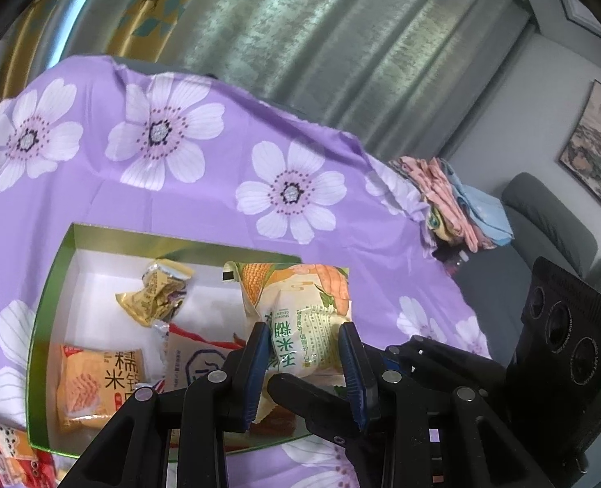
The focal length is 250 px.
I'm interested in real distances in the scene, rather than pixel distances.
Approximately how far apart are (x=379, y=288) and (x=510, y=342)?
21.68 inches

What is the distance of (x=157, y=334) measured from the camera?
20.9 cm

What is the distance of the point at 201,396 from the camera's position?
6.2cm

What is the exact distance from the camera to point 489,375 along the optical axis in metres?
0.102

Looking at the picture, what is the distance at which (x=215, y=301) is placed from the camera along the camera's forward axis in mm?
278

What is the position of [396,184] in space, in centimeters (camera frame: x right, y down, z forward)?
(24.1, -15.5, 59.9)

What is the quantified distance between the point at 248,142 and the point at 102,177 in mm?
282

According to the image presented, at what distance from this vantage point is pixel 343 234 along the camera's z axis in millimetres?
558

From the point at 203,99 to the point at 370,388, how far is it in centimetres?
48.9

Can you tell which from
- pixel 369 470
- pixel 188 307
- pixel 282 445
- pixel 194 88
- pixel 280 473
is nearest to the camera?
pixel 369 470

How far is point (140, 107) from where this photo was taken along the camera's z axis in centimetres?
31.5

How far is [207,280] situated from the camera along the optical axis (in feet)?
0.916

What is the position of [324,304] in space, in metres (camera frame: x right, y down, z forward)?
(0.012, 0.029, 0.118)

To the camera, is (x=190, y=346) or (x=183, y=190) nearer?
(x=190, y=346)

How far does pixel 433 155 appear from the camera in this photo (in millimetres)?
1225

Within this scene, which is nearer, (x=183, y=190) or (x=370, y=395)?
(x=370, y=395)

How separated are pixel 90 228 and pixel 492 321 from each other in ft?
3.075

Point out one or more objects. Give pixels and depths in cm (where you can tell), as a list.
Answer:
- orange packet (99, 381)
- grey sofa (554, 220)
- corn snack packet (303, 311): 11.5 cm
- crumpled gold wrapper (156, 295): 19.2 cm
- purple flowered cloth (185, 196): 41.7 cm
- open green box (42, 332)
